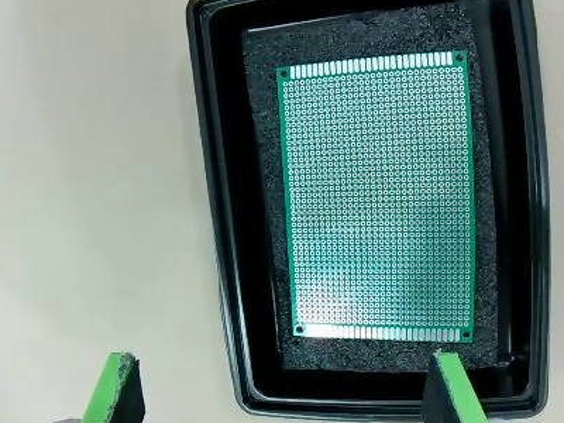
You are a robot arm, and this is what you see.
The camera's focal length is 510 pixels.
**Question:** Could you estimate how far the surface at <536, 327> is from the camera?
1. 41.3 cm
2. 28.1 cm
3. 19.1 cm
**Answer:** 3. 19.1 cm

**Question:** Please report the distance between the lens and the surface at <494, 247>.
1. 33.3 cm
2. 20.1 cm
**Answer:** 2. 20.1 cm

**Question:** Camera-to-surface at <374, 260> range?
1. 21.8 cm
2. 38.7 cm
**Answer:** 1. 21.8 cm

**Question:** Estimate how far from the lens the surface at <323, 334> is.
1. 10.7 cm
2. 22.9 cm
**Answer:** 2. 22.9 cm

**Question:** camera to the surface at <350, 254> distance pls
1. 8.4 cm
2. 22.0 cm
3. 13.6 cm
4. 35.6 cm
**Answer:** 2. 22.0 cm

